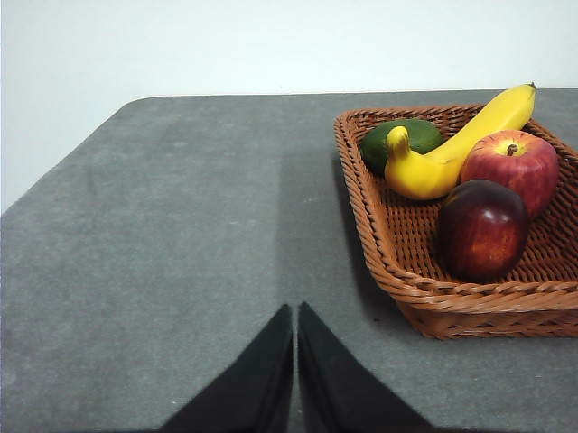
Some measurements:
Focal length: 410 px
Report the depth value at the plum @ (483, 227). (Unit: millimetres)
259 millimeters.
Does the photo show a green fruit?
Yes.
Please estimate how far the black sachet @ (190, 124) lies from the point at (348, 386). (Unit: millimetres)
Can't see any black sachet.
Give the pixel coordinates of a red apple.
(511, 165)
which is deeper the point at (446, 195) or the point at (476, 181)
The point at (446, 195).
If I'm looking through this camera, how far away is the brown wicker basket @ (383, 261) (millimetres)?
228 millimeters.
